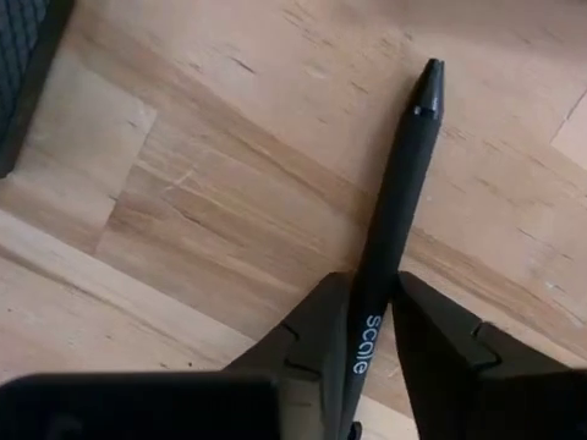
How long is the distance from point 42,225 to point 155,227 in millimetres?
30

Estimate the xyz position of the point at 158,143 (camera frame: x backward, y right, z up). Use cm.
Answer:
(-10.3, -3.3, 1.9)

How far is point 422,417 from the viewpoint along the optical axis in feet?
0.256

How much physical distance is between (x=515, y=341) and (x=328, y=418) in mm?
34

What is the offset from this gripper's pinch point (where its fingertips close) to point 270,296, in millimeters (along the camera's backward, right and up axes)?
(-5, -29, -3)

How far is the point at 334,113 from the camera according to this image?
9.8 cm

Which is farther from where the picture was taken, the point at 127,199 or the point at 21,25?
the point at 127,199

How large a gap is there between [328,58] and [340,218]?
0.040m

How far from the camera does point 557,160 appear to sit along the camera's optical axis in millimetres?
96

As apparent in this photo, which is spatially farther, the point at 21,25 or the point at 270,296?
the point at 270,296

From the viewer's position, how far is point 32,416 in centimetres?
3.8

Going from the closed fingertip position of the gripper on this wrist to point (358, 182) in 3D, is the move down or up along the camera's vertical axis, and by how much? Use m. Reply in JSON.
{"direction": "up", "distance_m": 0.028}

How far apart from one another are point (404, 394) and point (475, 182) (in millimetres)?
68

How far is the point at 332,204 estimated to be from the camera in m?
0.104

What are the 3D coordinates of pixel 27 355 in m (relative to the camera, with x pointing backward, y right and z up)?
(-0.124, -0.077, -0.039)

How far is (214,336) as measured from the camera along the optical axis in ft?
0.386

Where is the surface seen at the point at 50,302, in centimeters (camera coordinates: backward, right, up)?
(-11.8, -6.7, -2.3)

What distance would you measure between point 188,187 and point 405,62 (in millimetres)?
63

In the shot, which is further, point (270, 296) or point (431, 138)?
point (270, 296)

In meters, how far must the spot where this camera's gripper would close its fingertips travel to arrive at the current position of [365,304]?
0.007

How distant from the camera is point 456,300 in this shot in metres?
0.109

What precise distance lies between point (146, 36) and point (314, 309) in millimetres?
74

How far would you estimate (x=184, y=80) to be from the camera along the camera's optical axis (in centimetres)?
9.8

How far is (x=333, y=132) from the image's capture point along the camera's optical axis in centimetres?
9.9

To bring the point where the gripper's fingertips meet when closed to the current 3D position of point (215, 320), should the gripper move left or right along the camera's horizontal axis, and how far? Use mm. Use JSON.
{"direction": "left", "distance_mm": 44}
